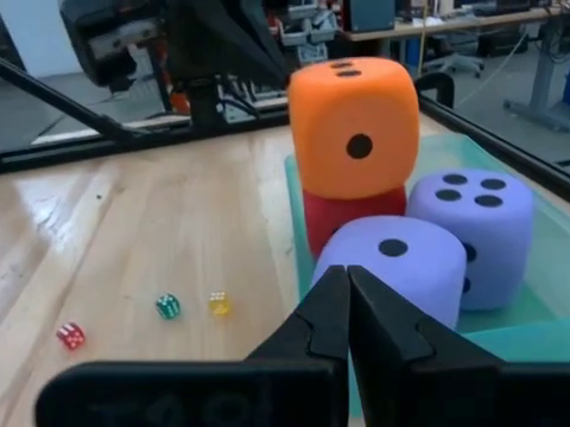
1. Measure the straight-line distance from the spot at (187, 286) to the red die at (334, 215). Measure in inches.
I get 6.1 inches.
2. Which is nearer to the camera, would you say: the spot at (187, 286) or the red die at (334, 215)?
the red die at (334, 215)
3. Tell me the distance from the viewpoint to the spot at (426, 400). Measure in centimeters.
Somewhere near 4.9 centimeters.
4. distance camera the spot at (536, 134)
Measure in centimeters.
Looks like 233.4 centimeters.
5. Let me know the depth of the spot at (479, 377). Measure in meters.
Somewhere near 0.037 meters.
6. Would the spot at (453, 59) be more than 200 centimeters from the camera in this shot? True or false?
true
